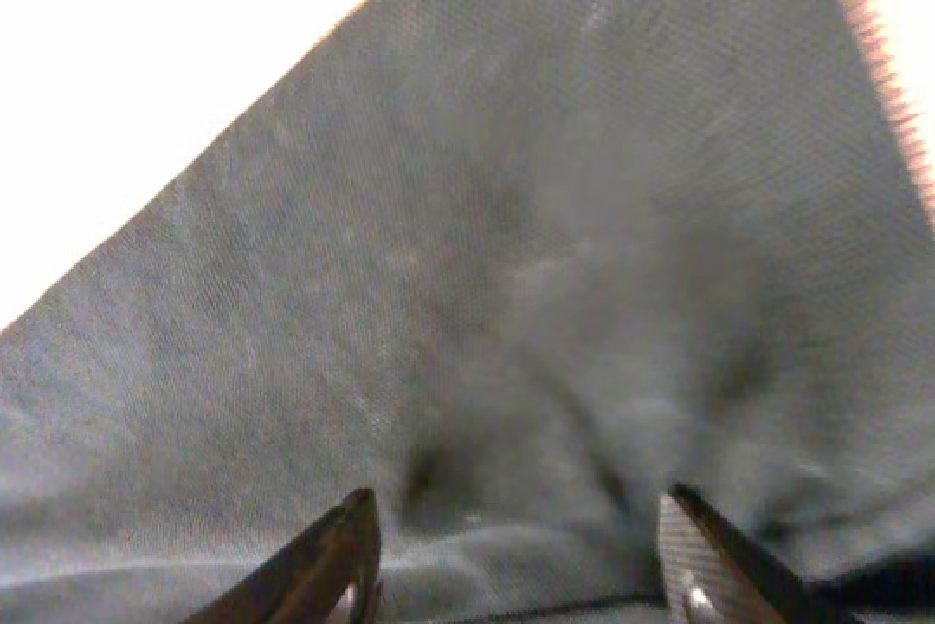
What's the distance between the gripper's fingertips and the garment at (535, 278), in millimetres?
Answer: My estimate: 41 millimetres.
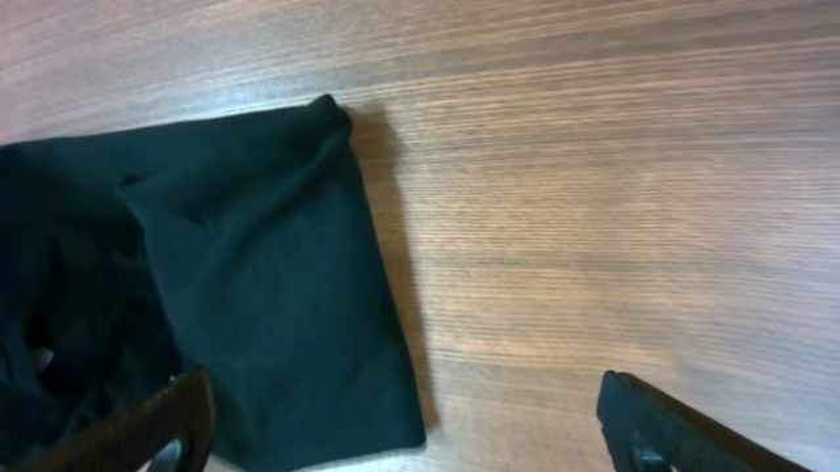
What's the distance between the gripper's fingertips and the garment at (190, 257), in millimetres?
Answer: My estimate: 214 millimetres.
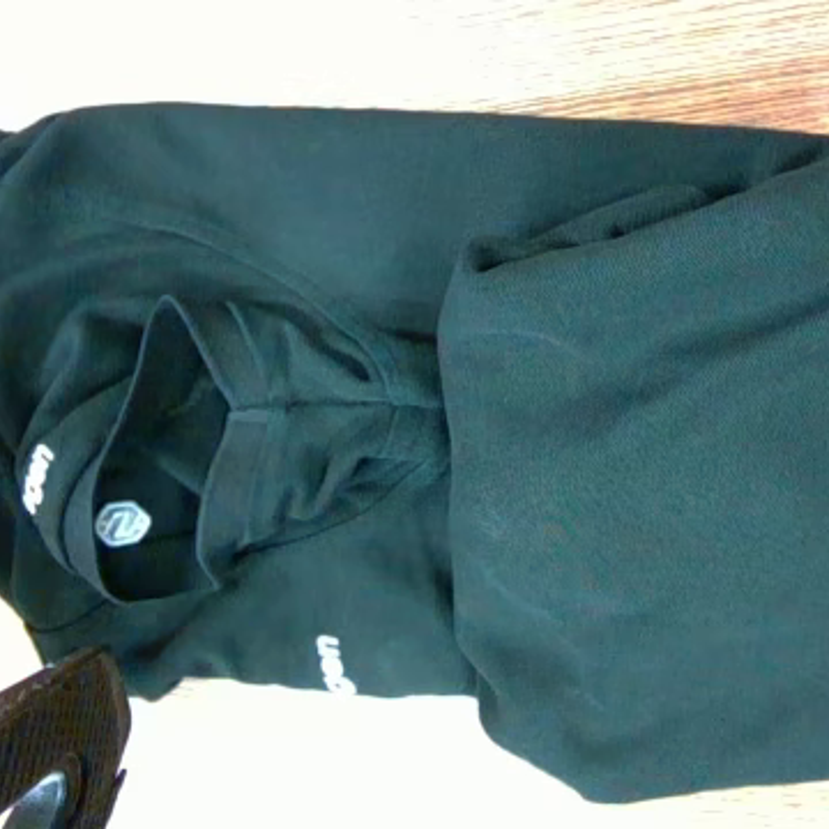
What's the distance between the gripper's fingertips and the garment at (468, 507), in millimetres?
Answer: My estimate: 130 millimetres.
